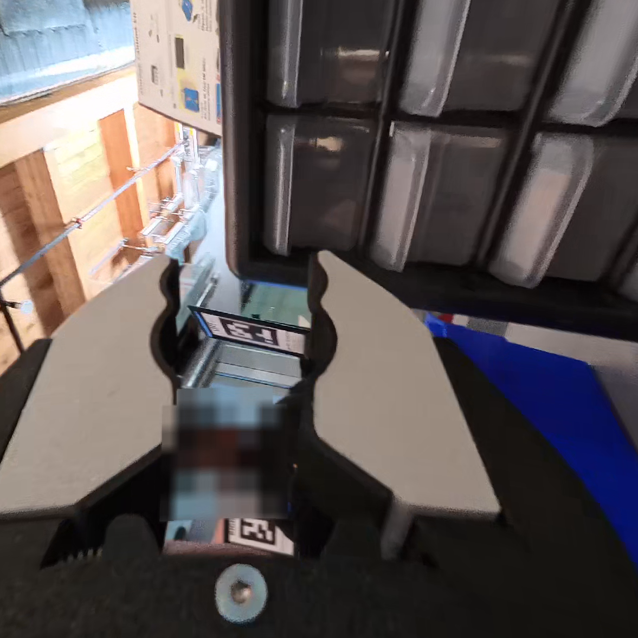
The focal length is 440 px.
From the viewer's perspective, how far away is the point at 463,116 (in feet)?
0.506

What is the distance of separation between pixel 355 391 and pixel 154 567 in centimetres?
4.4

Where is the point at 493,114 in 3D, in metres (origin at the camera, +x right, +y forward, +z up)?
(0.057, 0.154, 0.070)

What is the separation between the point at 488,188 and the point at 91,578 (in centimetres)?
16.8

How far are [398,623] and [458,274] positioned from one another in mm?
152

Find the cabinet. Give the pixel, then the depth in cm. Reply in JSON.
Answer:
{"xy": [517, 51], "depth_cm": 14.2}

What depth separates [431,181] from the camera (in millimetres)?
167

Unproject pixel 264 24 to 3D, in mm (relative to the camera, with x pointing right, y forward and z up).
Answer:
(-19, 138, 99)

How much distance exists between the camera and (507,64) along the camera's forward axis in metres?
0.144

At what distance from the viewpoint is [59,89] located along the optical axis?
2.762 metres

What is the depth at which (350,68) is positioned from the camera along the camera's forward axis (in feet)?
0.484

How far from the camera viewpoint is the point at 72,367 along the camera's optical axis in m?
0.079

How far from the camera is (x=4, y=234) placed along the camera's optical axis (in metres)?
2.933

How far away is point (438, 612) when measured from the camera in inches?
2.07
